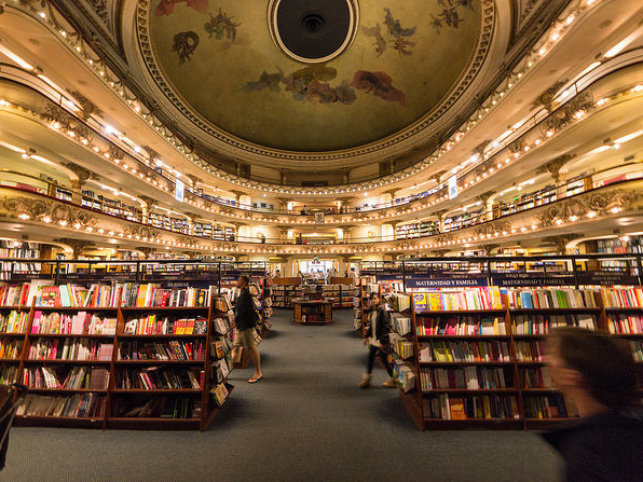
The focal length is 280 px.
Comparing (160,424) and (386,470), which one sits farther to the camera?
(160,424)

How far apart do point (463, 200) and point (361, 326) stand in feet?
37.8

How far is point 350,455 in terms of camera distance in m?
3.12

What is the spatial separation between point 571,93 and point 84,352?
51.5 ft

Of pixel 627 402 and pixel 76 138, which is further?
pixel 76 138

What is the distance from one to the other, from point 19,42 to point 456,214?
2226 cm

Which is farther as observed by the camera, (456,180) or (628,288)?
(456,180)

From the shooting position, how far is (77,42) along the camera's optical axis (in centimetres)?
896

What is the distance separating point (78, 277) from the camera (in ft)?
18.9

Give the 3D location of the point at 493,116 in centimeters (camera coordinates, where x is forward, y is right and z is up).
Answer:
(1303, 808, 583)

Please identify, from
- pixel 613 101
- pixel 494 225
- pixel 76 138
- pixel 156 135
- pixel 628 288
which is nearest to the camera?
pixel 628 288

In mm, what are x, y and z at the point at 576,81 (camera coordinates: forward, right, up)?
(9126, 8409, 5265)

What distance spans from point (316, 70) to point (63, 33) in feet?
51.3

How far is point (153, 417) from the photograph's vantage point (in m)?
3.72

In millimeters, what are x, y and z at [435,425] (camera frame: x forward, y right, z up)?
(3587, 1468, -2377)

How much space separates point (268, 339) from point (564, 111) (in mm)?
11624

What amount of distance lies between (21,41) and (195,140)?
12941 millimetres

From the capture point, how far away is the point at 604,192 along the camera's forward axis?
7617 mm

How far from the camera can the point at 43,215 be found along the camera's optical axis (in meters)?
8.52

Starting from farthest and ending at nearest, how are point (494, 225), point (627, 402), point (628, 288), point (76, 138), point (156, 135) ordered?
1. point (156, 135)
2. point (494, 225)
3. point (76, 138)
4. point (628, 288)
5. point (627, 402)

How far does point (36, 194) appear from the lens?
8215 millimetres

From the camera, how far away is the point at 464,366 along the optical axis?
3741 mm

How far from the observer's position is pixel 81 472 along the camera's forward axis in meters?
2.87
